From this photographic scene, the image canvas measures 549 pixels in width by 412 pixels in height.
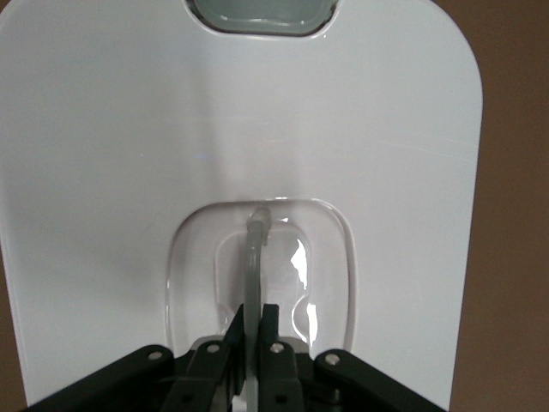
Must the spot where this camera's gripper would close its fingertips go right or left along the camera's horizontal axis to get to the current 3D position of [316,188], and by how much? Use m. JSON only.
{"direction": "right", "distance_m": 0.032}

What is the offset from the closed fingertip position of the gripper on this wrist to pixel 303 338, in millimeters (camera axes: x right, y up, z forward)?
(26, -13, 30)

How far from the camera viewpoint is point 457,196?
19.2cm

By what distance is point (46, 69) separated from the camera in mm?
150

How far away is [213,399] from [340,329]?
12.5 cm

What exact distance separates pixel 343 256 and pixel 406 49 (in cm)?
11.6

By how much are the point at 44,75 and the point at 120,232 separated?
3.14 inches

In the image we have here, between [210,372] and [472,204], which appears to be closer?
[210,372]

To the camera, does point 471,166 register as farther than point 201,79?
Yes

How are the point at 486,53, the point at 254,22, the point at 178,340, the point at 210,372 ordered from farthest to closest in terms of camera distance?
1. the point at 486,53
2. the point at 178,340
3. the point at 254,22
4. the point at 210,372

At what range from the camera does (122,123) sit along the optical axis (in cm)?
16.1

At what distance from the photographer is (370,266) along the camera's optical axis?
7.70 inches

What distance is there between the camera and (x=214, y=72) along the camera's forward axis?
16.2 cm

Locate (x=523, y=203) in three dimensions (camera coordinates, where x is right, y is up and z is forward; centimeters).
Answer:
(29.8, 0.7, 39.8)

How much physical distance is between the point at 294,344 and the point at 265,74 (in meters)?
0.128

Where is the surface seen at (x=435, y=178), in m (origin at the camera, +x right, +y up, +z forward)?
(0.090, 0.018, 0.189)

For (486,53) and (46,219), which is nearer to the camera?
(46,219)

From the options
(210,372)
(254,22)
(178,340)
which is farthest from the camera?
(178,340)

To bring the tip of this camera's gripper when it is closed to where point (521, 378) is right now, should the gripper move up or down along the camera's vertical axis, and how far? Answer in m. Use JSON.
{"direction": "down", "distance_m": 0.157}

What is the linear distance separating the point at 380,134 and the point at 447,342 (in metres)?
0.134

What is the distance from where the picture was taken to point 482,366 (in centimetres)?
41.5

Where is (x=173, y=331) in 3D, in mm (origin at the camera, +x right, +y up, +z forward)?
(-56, -66, 180)

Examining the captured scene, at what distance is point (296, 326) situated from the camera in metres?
0.192

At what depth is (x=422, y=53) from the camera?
0.171m

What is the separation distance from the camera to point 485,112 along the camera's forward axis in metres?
0.372

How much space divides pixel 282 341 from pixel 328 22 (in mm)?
151

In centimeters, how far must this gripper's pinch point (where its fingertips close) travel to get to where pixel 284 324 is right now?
2.7
